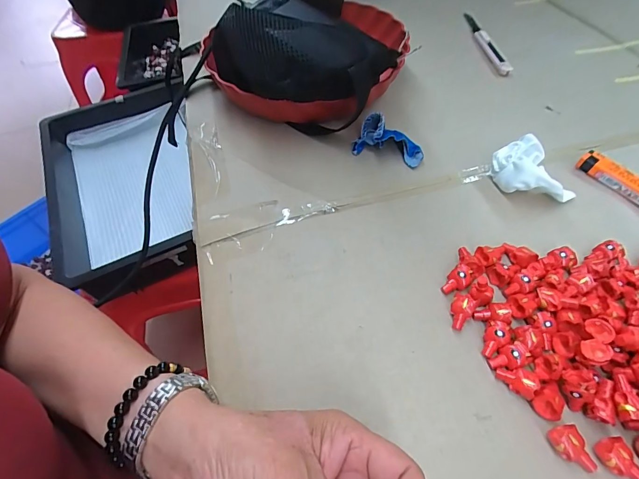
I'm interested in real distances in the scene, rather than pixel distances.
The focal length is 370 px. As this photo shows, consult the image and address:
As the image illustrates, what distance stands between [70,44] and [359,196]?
120.9cm

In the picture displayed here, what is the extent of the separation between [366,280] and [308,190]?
11.1 centimetres

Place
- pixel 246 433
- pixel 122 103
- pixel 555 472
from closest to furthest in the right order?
pixel 246 433
pixel 555 472
pixel 122 103

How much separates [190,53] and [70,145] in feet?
1.327

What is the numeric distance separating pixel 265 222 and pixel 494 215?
7.98 inches

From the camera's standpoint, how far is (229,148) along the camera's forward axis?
0.409 metres

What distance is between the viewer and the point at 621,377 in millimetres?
227

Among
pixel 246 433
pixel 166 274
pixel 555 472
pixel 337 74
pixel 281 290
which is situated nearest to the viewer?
pixel 246 433

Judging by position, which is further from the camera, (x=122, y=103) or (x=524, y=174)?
(x=122, y=103)

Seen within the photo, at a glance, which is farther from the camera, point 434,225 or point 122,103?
point 122,103

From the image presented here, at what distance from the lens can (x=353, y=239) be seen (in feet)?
1.055

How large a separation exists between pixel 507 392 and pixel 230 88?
366mm

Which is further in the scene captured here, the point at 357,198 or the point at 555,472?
the point at 357,198

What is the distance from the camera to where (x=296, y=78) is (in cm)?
33.3

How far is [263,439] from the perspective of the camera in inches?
7.13

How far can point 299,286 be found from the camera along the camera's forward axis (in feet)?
0.983

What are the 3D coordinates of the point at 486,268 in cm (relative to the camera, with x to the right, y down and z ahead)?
(13.0, 2.3, 29.0)

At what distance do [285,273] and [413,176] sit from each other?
15.9 cm

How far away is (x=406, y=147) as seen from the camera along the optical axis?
374 millimetres

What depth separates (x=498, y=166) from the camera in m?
0.341

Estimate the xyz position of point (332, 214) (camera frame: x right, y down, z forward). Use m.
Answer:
(0.012, -0.023, 0.341)

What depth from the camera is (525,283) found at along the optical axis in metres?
0.277

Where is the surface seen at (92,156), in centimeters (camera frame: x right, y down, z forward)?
(-47.5, -17.4, 78.3)
